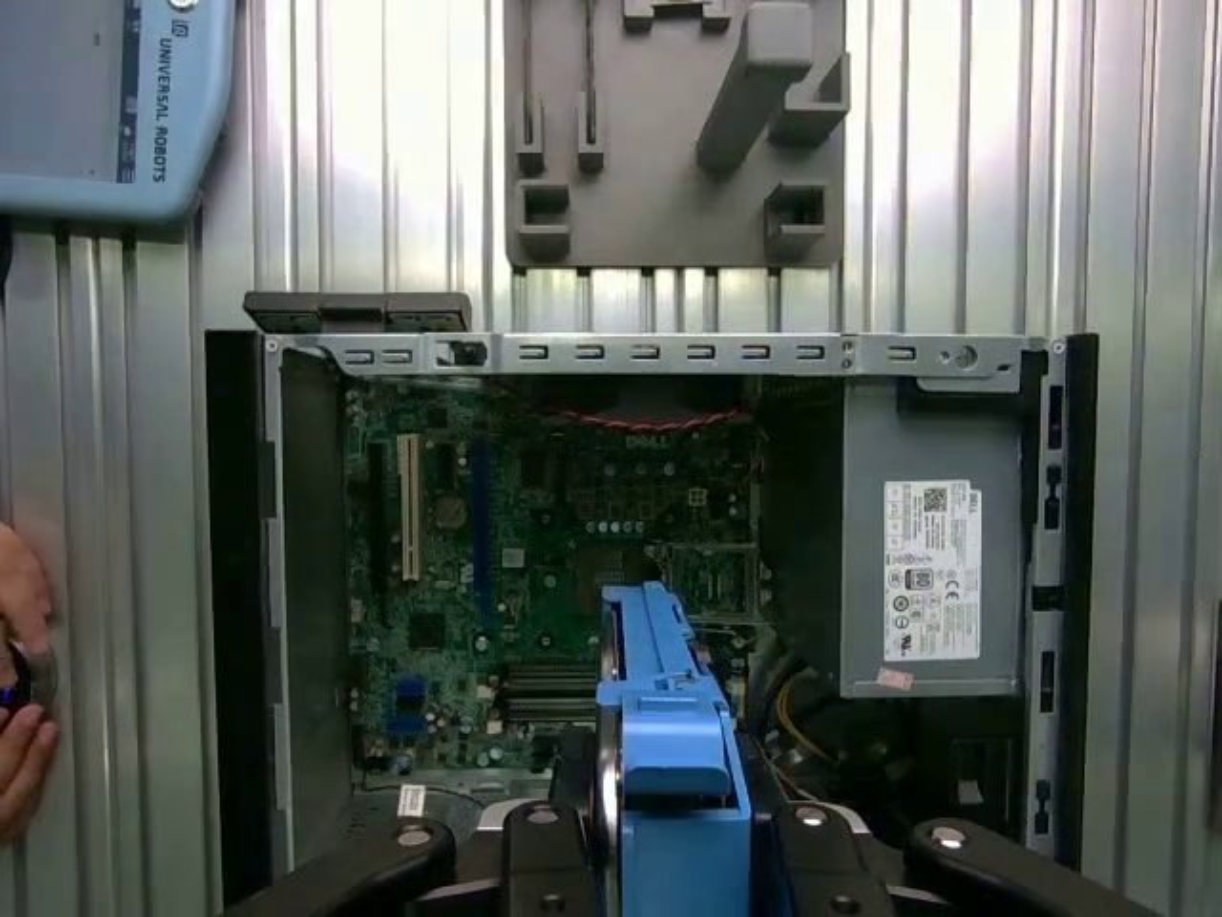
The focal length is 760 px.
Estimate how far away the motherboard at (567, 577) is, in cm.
45.7
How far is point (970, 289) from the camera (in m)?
0.481
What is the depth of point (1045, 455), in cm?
31.3
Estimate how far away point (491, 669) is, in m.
0.461
